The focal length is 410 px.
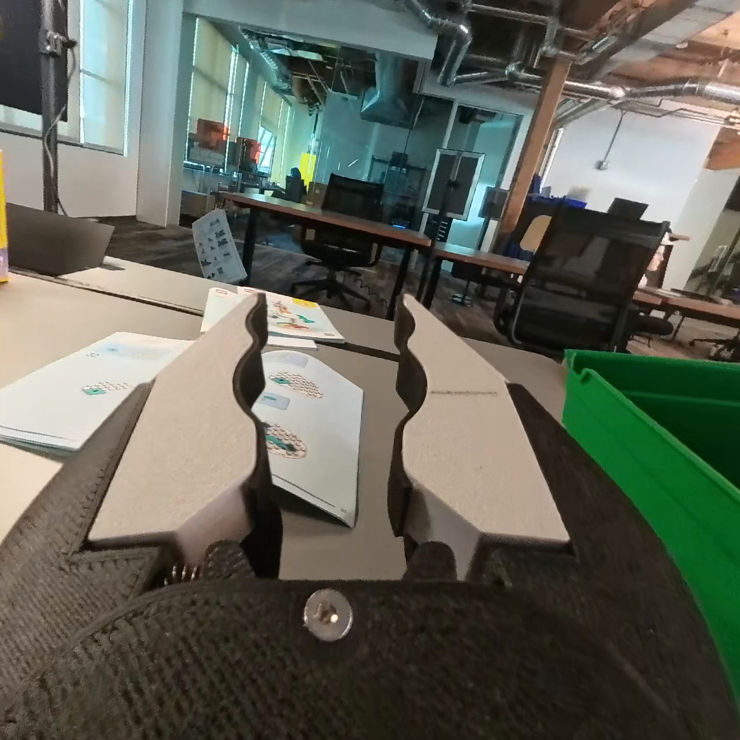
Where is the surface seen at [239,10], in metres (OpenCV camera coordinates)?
(-1.448, -3.996, 4.004)

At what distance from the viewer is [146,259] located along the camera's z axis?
3162mm

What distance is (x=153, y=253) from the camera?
337.6cm

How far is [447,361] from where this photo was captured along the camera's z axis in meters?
0.10

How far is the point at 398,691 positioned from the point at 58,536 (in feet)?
0.18

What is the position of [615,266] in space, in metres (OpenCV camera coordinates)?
(1.050, -0.465, 1.836)

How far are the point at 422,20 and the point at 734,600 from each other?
5308 millimetres

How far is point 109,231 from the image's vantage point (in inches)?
22.02

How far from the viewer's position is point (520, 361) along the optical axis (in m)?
0.60

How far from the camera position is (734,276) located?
15.053 ft

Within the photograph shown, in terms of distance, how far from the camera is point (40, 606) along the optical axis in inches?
2.12

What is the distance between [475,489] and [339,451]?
0.22m

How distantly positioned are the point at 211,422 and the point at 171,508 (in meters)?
0.02

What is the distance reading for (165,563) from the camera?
0.06 m

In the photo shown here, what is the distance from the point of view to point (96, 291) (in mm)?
458

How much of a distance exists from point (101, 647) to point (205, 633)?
1.2cm

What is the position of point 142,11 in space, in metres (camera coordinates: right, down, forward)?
(-2.532, -3.998, 3.917)

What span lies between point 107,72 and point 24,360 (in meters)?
5.31
